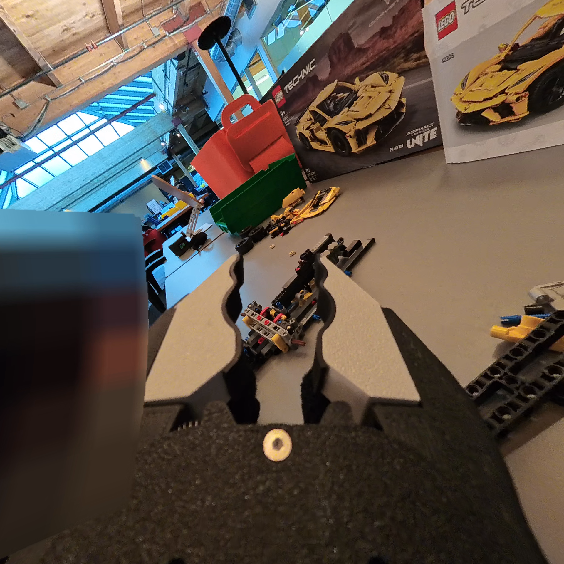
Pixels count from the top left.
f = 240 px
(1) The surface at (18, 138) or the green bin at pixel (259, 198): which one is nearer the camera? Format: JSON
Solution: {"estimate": "green bin at pixel (259, 198)"}
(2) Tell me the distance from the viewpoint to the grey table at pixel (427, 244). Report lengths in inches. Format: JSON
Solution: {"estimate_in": 10.2}
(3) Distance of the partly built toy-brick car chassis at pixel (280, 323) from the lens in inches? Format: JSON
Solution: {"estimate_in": 9.9}
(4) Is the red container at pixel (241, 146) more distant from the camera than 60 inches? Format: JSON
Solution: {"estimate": false}
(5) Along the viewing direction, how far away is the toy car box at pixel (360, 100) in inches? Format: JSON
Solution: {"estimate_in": 18.7}
